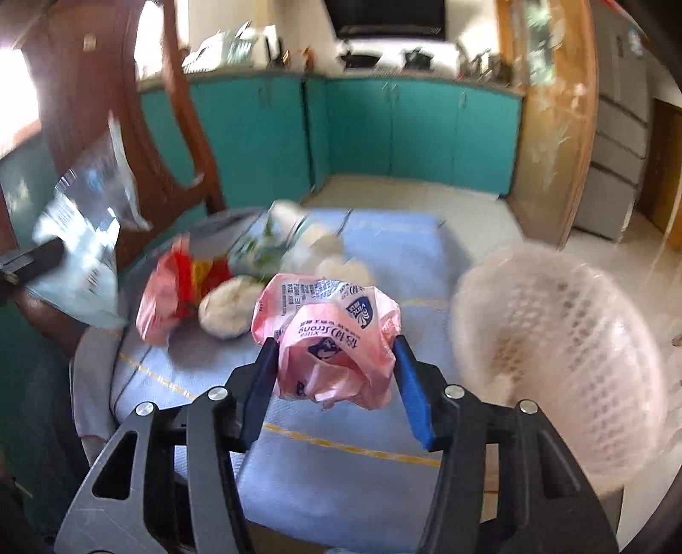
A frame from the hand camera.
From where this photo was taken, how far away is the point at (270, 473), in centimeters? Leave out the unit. 14.0
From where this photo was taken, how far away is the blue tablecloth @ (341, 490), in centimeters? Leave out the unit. 12.9
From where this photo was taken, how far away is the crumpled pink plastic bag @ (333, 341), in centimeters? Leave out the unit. 8.8
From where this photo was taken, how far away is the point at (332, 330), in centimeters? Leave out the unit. 8.7
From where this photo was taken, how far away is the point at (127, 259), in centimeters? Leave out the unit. 26.0
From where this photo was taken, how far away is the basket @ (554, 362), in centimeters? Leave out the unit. 21.8
